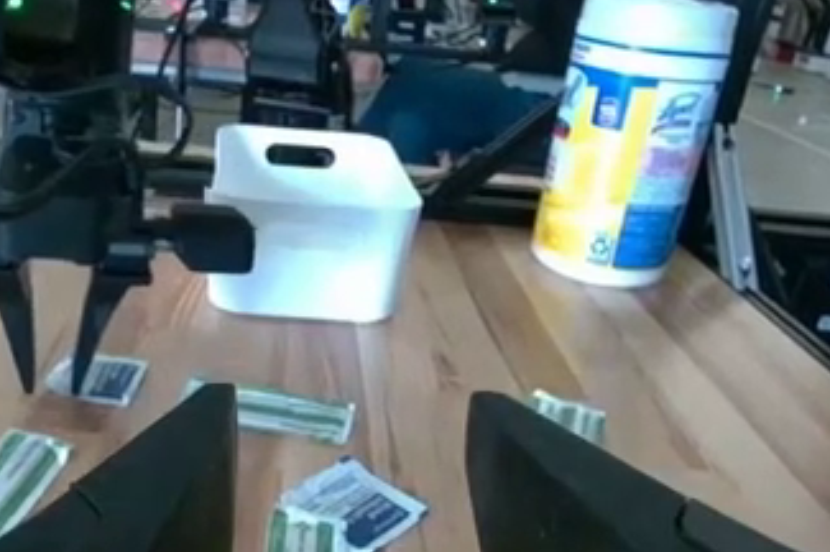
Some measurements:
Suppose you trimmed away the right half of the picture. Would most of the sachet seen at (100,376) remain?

Yes

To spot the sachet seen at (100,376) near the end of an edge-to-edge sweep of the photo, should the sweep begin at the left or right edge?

Right

